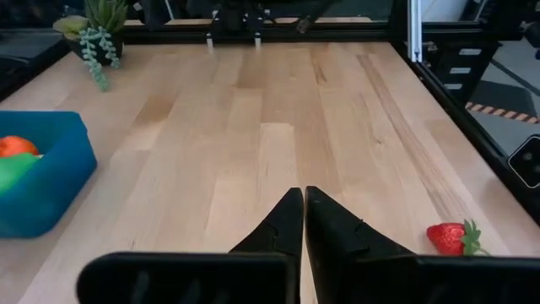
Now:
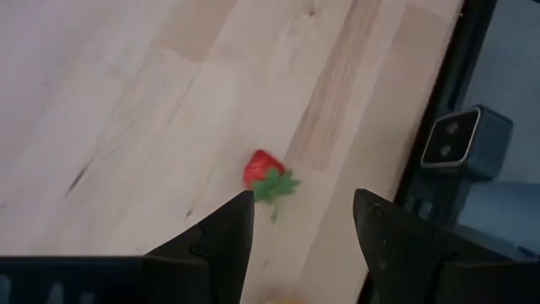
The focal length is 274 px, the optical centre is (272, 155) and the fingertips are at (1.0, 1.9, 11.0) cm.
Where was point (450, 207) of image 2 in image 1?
out of view
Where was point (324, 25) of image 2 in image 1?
[391, 145]
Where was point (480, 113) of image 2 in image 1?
[538, 137]
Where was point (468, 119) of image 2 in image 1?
[533, 145]
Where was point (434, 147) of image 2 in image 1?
[527, 172]
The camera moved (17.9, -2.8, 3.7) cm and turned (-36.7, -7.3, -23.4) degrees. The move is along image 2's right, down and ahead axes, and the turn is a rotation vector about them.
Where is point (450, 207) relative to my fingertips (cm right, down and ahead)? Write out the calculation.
Same point in image 1: out of view, so can't triangulate
Depth by eye ≈ 18.0 cm
Right of the camera = (x − centre x) × depth ÷ focal length = (450 − 272) × 18.0 ÷ 274 = 11.7 cm
Down from the camera = (y − centre y) × depth ÷ focal length = (207 − 155) × 18.0 ÷ 274 = 3.4 cm
Offset = (right, down, depth) − fingertips = (11.7, 3.4, 18.0) − (1.0, 1.9, 11.0) = (10.7, 1.5, 7.0) cm
Would the fingertips close on that exact spot? no
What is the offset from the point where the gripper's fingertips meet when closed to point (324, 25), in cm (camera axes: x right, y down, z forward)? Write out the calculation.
Same point in image 1: (391, 145)
Lens distortion: small
With the camera's turn undone = (391, 145) rotated by (36.7, 7.3, 23.4) degrees = (500, 13)
Parallax in x = 500 − 324 = 176 px
Pixels from centre = 500 − 272 = 228 px
Depth = (focal length × move right − pixels from centre × move ahead) ÷ parallax = (274 × 17.9 − 228 × 3.7) ÷ 176 = (4904.6 − 843.6) ÷ 176 = 4061 ÷ 176 = 23.1 cm
Right of the camera = (x − centre x) × depth ÷ focal length = (324 − 272) × 23.1 ÷ 274 = 4.4 cm
Down from the camera = (y − centre y) × depth ÷ focal length = (25 − 155) × 23.1 ÷ 274 = -11.0 cm
Offset = (right, down, depth) − fingertips = (4.4, -11.0, 23.1) − (1.0, 1.9, 11.0) = (3.4, -12.9, 12.1) cm
Would the fingertips close on that exact spot? no
